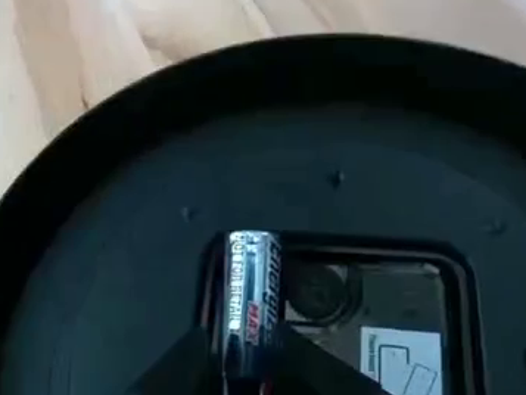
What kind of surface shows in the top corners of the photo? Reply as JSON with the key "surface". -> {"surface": "light wood"}
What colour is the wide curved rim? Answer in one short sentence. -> The rim is black.
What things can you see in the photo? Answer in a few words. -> A battery, a round rimmed object, a printed label
What's the distance from the claw tips to the battery located at (246, 295) in centimeters? Number only. -> 1.7
